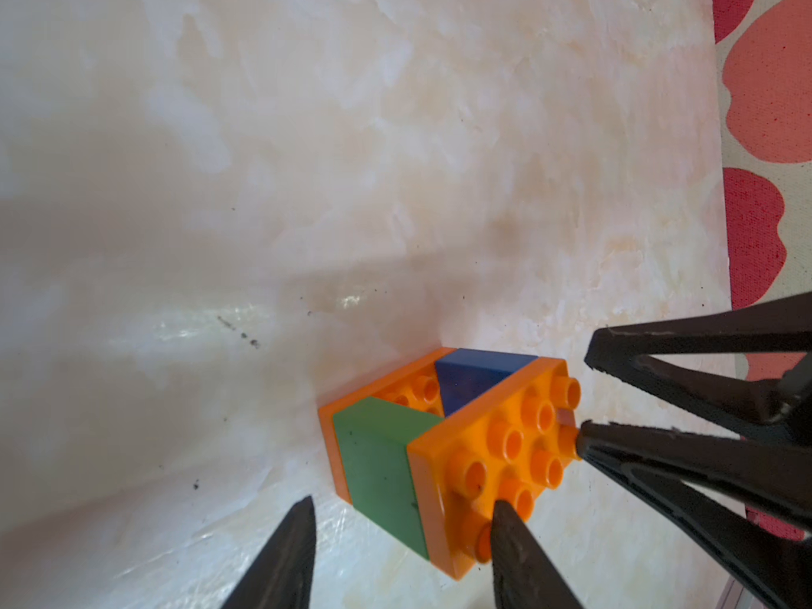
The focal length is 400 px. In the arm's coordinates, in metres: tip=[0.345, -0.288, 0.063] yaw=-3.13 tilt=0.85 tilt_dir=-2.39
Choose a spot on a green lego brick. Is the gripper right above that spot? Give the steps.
Green lego brick: pixel (380, 426)
Going straight down, the gripper lands at: (306, 460)
Offset right in the picture ≈ 0.007 m
Offset up in the picture ≈ 0.016 m
Picture right, in the arm's axes = (cos(yaw), sin(yaw)) = (cos(-3.13), sin(-3.13)) = (-1.000, -0.012)
Picture up, in the arm's axes = (-sin(yaw), cos(yaw)) = (0.012, -1.000)
Move = offset right × picture right + offset up × picture up = 0.007 × (-1.000, -0.012) + 0.016 × (0.012, -1.000) = (-0.007, -0.016) m
Target = tip + move = (0.345, -0.288) + (-0.007, -0.016) = (0.338, -0.304) m
Length of the move = √((-0.007)² + (-0.016)²) = 0.017 m
Lined up (within 0.02 m)? 0.017 < 0.02, so yes
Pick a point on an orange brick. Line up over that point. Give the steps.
Orange brick: pixel (498, 451)
Going straight down, the gripper lands at: (306, 460)
Offset right in the picture ≈ 0.024 m
Offset up in the picture ≈ 0.012 m
Picture right, in the arm's axes = (cos(yaw), sin(yaw)) = (cos(-3.13), sin(-3.13)) = (-1.000, -0.012)
Picture up, in the arm's axes = (-sin(yaw), cos(yaw)) = (0.012, -1.000)
Move = offset right × picture right + offset up × picture up = 0.024 × (-1.000, -0.012) + 0.012 × (0.012, -1.000) = (-0.024, -0.012) m
Target = tip + move = (0.345, -0.288) + (-0.024, -0.012) = (0.321, -0.300) m
Length of the move = √((-0.024)² + (-0.012)²) = 0.027 m
Lined up already (within 0.02 m)? 0.027 ≥ 0.02, so no
